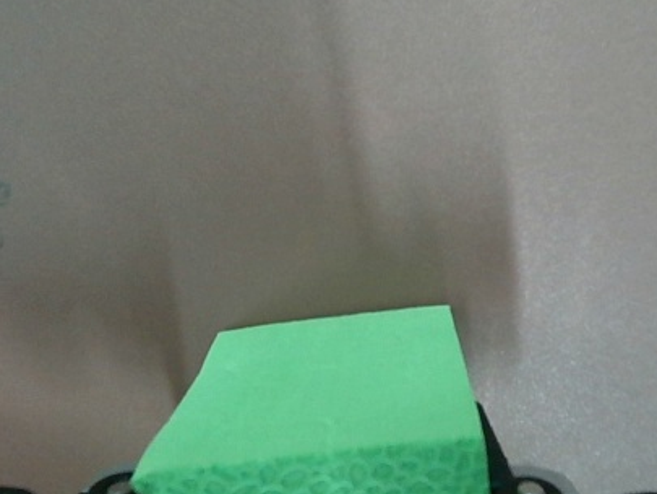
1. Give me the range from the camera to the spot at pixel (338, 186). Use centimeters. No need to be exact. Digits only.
16
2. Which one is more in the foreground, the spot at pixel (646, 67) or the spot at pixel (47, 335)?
spot at pixel (646, 67)
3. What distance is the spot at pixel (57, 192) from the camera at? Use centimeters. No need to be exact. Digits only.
16
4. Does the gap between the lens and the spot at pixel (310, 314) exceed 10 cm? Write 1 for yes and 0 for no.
1
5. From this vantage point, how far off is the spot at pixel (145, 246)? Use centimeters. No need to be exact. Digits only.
16
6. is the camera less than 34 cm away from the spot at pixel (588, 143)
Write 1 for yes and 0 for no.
1
